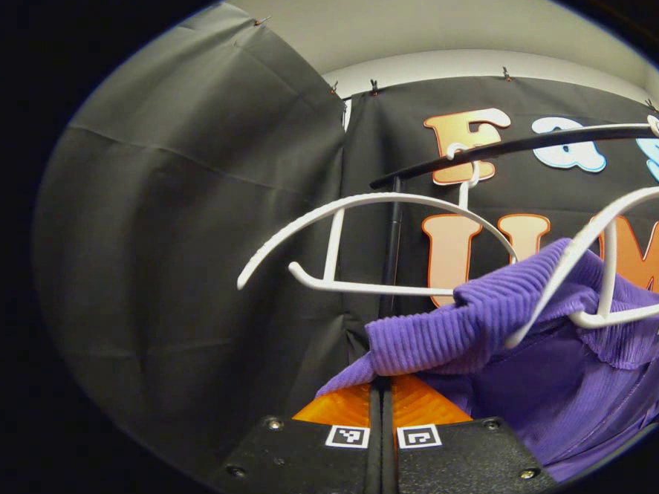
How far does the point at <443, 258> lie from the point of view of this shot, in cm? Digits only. 51.6
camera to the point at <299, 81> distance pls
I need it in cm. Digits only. 62.3
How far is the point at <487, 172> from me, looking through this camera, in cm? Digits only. 47.0
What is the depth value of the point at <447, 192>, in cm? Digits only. 54.3
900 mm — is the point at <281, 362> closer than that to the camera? yep
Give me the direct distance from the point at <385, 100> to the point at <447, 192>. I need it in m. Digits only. 0.571
